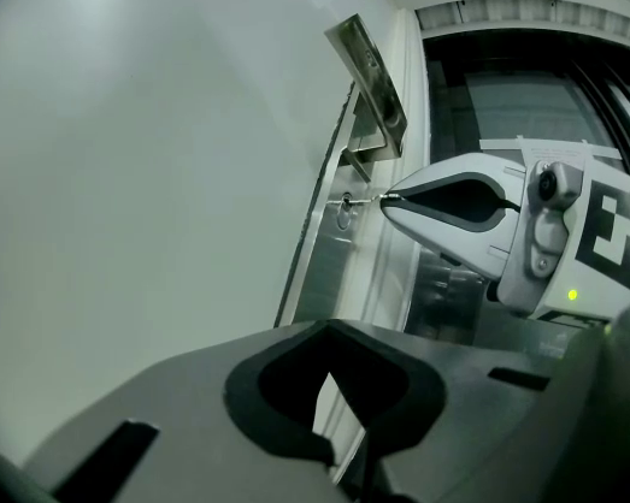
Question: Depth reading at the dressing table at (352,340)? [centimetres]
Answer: dressing table not found

Question: Find the distance between the spot at (465,296) and the camera. [centimetres]
Answer: approximately 44 cm

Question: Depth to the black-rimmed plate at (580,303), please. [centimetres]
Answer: can't see any black-rimmed plate

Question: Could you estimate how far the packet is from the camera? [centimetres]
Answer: packet not found

Question: Locate the keyhole and estimate the distance from the camera (centimetres).
Answer: (347,207), 18 cm

Question: From where this photo was taken, how far away is the lock plate at (337,238)? [centimetres]
Answer: approximately 17 cm

